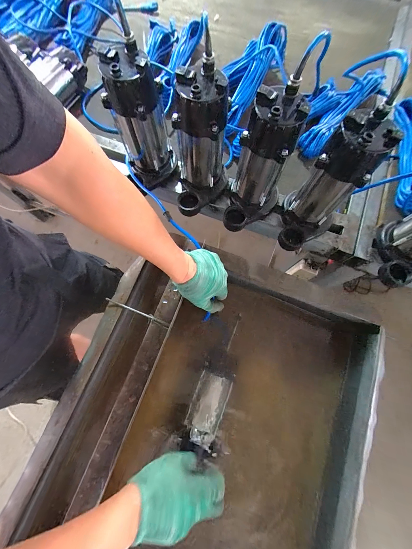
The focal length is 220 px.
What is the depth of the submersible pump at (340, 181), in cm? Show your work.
Edge pixels: (385, 110), (279, 246)
True span ≈ 33.9 cm
Span in pixels = √((385 - 279)² + (246 - 110)²) = 172 px
Distance from the camera = focal length × true span / span in pixels = 220 × 33.9 / 172 = 43.4 cm
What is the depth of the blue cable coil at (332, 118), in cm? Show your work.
Edge pixels: (379, 69), (299, 156)
True span ≈ 33.3 cm
Span in pixels = √((379 - 299)² + (156 - 69)²) = 118 px
Distance from the camera = focal length × true span / span in pixels = 220 × 33.3 / 118 = 62.1 cm
